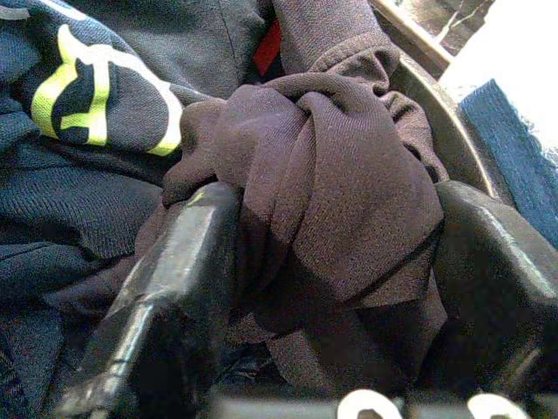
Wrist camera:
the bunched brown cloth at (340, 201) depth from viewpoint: 80 millimeters
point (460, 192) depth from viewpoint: 84 millimeters
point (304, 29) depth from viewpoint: 180 millimeters
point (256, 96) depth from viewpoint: 106 millimeters
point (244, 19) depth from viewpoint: 191 millimeters
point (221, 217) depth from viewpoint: 76 millimeters
